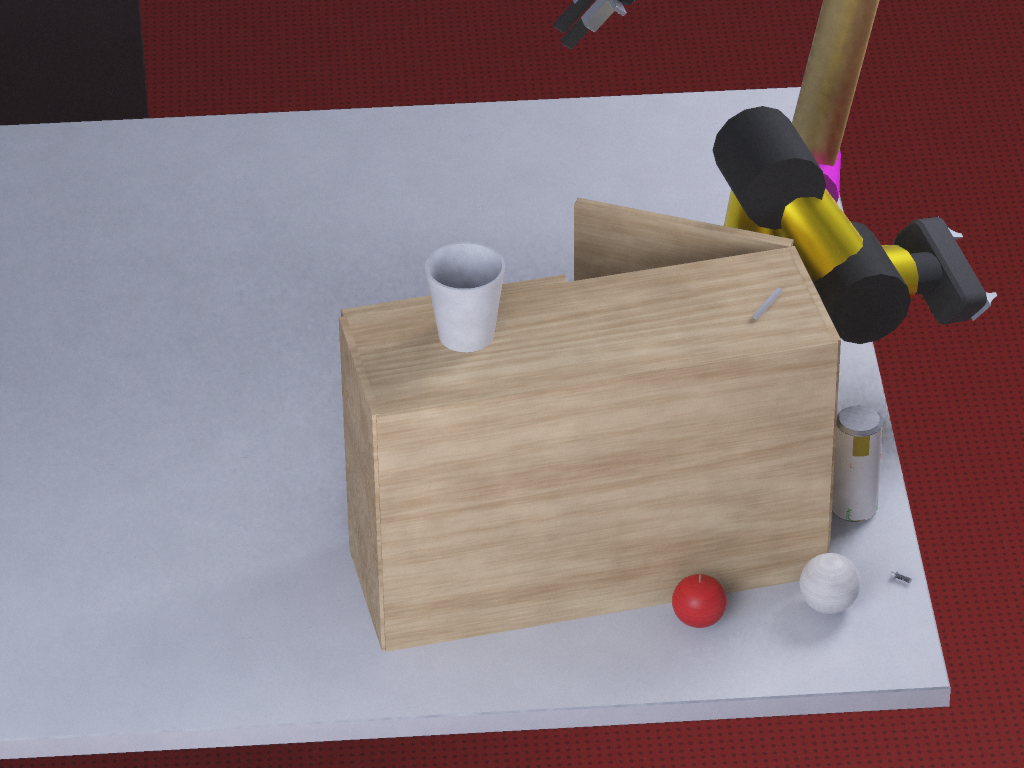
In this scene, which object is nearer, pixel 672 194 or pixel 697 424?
pixel 697 424

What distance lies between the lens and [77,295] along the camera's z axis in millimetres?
4886

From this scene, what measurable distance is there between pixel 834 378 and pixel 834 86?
530 mm

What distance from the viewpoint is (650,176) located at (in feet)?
16.617

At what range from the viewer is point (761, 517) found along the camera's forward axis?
14.432 feet

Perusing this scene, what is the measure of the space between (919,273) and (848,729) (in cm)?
121.0

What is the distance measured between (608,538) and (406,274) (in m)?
0.668

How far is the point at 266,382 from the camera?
15.593ft

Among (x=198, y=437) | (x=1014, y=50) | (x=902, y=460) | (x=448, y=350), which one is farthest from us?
(x=1014, y=50)

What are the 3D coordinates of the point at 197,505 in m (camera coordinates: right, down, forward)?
(-0.358, 0.138, 4.581)

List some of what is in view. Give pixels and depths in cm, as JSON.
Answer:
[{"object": "can", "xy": [857, 463], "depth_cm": 448.9}]

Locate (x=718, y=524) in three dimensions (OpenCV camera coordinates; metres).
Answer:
(0.225, 0.153, 4.390)

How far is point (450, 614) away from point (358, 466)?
0.193 metres

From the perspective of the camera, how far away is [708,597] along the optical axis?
4379 millimetres

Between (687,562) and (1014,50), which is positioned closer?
(687,562)

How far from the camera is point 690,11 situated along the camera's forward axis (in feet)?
22.990

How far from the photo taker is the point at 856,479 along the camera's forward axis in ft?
14.775

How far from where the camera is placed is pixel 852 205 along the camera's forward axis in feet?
21.536
